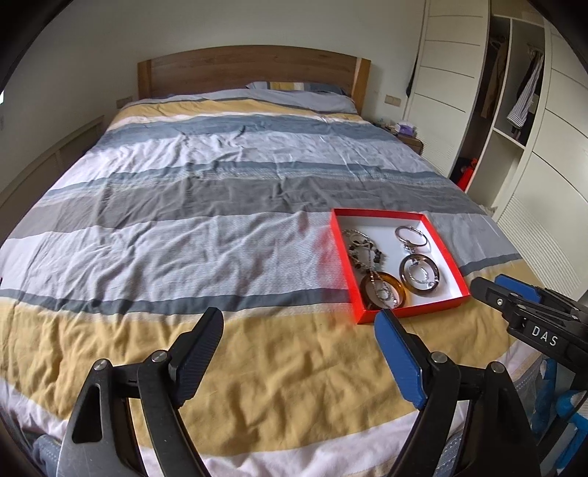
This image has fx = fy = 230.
Out of point (290,322) and point (119,171), which is closer in?
Answer: Point (290,322).
How far is point (228,287) from where the picture was taken?
Answer: 298 millimetres.
Which sits further from the lens, point (219,181) or point (381,306)?
Answer: Point (219,181).
Guess how far point (246,112) is from the lens.
Answer: 1068 millimetres.
Distance of point (200,91) from the lens?
Answer: 1290 millimetres.
For the log: distance between point (246,112) and point (119,171)?
Answer: 807 millimetres.
